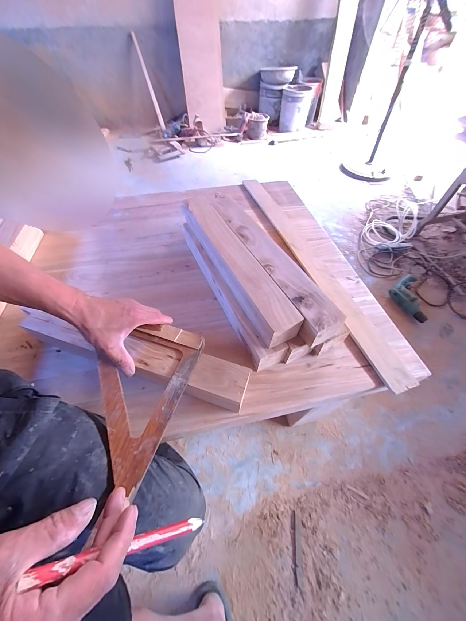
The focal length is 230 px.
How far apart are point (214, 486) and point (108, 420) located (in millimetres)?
596

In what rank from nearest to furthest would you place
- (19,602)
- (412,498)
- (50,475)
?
(19,602)
(50,475)
(412,498)

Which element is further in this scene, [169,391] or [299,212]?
[299,212]

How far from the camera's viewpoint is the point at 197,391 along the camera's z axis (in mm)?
416

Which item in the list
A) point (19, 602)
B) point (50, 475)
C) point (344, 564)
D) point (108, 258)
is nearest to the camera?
point (19, 602)

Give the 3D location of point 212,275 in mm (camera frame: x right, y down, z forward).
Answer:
(-46, -78, 524)

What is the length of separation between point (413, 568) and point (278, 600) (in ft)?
1.336

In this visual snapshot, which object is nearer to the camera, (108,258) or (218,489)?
(108,258)

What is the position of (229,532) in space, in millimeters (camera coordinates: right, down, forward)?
(-12, 706, 739)

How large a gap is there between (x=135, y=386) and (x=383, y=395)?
927 mm

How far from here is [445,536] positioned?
0.727 metres

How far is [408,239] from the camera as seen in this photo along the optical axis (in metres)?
1.481

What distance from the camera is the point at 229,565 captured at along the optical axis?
0.689 meters

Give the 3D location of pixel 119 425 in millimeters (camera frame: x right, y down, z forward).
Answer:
(-158, 160, 325)

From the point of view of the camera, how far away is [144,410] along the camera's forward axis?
401 mm

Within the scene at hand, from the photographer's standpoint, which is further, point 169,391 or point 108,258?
point 108,258

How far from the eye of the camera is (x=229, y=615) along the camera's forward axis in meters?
0.618

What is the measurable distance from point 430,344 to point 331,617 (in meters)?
1.014

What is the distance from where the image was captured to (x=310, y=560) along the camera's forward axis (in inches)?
27.23

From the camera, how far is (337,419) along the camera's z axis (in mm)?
854

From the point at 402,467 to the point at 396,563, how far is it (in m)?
0.269

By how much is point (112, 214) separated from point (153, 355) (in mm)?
586

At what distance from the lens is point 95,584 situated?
0.554 ft
